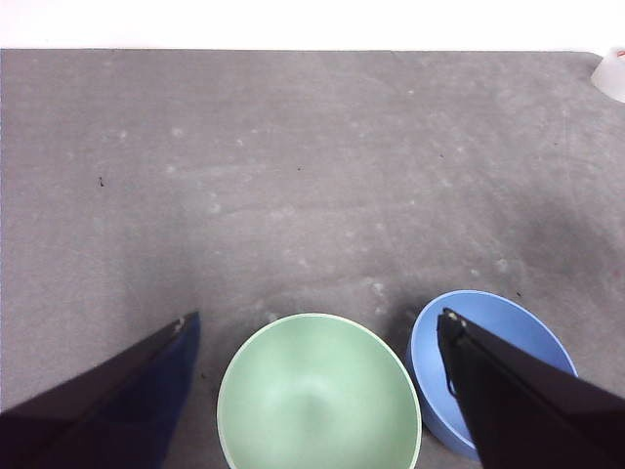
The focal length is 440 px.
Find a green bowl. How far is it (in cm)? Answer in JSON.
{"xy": [317, 395], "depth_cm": 39.1}
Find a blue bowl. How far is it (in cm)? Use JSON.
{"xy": [491, 312], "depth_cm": 42.7}
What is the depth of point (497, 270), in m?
0.545
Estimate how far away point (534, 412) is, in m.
0.085
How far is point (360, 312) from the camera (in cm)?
46.9
